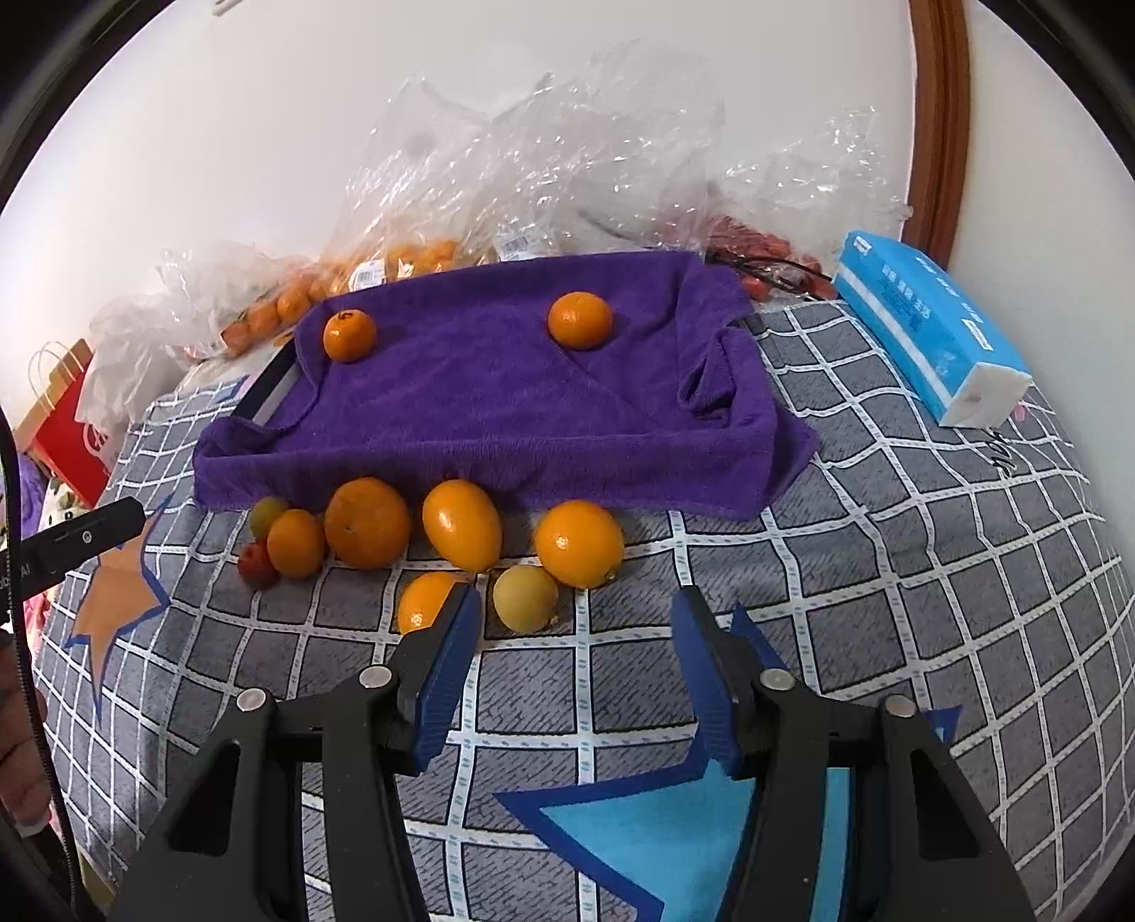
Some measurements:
Where is the blue tissue pack located with respect to the camera? Answer as x, y, z in centimetres, with axes x right, y down, z forward. -> (21.1, -11.9, 20.7)
